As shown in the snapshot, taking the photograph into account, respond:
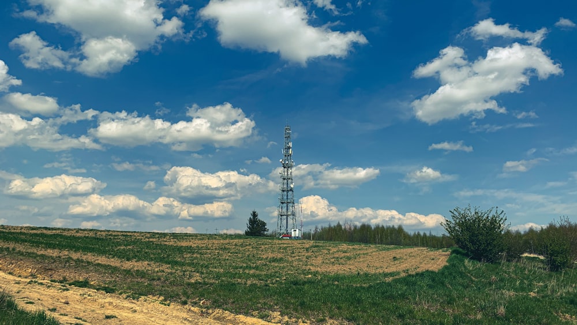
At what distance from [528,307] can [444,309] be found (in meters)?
4.82

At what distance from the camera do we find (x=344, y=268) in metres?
39.3

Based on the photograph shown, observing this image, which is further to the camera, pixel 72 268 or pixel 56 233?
pixel 56 233

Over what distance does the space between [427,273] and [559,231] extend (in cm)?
4444

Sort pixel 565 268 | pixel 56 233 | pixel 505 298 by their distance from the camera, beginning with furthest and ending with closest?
pixel 56 233
pixel 565 268
pixel 505 298

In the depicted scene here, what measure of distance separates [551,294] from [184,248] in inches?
1688

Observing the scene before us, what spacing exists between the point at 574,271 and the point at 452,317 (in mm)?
35839

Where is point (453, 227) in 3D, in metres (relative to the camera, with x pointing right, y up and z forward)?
(22.88, -9.02, 52.47)

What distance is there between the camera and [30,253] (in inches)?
1330

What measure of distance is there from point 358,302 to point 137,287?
1431cm

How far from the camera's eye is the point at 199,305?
836 inches

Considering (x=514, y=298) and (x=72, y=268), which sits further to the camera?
(x=72, y=268)

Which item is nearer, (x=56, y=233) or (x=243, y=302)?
(x=243, y=302)

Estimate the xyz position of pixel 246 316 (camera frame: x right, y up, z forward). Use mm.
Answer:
(-2124, -7714, 18984)

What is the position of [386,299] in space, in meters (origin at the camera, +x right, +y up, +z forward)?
(5.78, -8.04, 22.28)

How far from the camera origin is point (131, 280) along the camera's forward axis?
2744 centimetres

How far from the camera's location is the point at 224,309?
65.9ft

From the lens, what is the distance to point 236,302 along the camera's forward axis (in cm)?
2134

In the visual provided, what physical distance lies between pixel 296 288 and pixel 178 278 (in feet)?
31.5

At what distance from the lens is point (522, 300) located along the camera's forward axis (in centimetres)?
2298

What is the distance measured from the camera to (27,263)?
29484mm

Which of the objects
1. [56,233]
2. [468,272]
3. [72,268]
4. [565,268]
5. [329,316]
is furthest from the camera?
[56,233]

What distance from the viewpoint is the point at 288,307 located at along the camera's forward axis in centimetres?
2034
